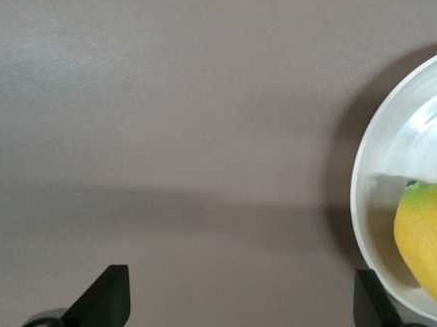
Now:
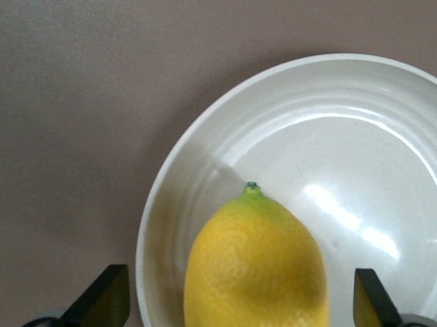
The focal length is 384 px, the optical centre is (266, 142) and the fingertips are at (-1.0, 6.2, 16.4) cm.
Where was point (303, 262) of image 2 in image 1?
out of view
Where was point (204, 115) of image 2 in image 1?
[360, 150]
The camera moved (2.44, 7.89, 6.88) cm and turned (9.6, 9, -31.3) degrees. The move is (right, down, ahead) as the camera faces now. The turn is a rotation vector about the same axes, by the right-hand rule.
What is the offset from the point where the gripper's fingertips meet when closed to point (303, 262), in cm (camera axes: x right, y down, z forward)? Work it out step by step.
Same point in image 1: out of view, so can't triangulate
Depth ≈ 14.8 cm
Right of the camera = (x - centre x) × depth / focal length = (303 - 266) × 14.8 / 384 = 1.4 cm
Down from the camera = (y - centre y) × depth / focal length = (262 - 142) × 14.8 / 384 = 4.6 cm
Offset = (right, down, depth) - fingertips = (1.4, 4.6, 14.8) - (-1.0, 6.2, 16.4) = (2.4, -1.6, -1.6) cm
Between the fingers? maybe
